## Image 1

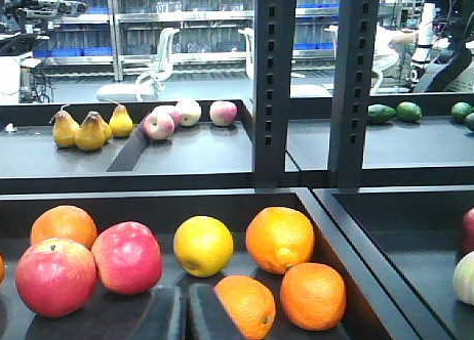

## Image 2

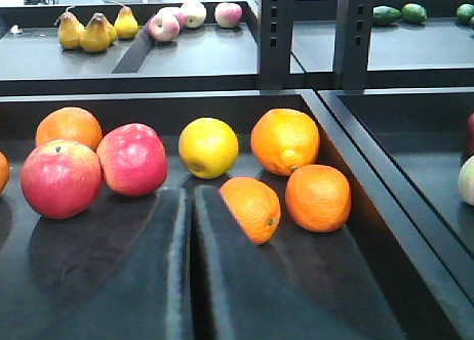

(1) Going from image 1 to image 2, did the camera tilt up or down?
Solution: Down.
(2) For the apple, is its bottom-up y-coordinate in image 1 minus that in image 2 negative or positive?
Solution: Negative.
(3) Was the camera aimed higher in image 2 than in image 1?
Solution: No.
